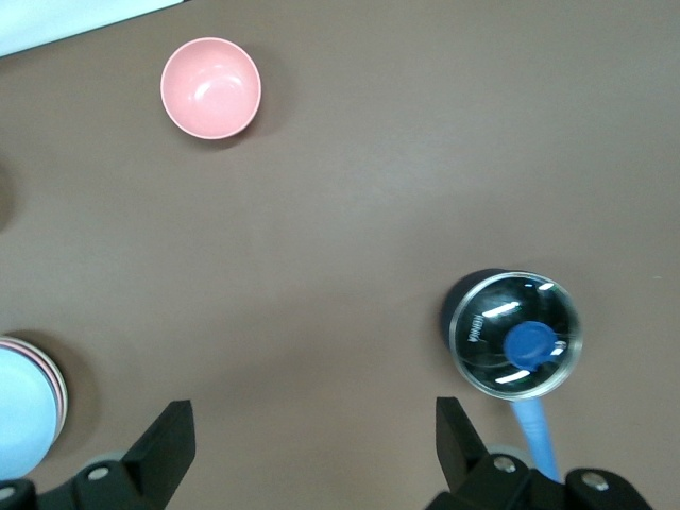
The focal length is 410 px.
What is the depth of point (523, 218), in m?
0.61
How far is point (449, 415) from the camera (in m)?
0.13
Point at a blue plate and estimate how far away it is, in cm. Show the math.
Location: (19, 417)
Edges: (29, 359), (29, 471)
Span in the image = 471 - 359 = 112 px
Real span ≈ 16.2 cm
Distance from the camera = focal length * real span / span in the image = 410 * 16.2 / 112 = 59.3 cm
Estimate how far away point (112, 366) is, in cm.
63.4
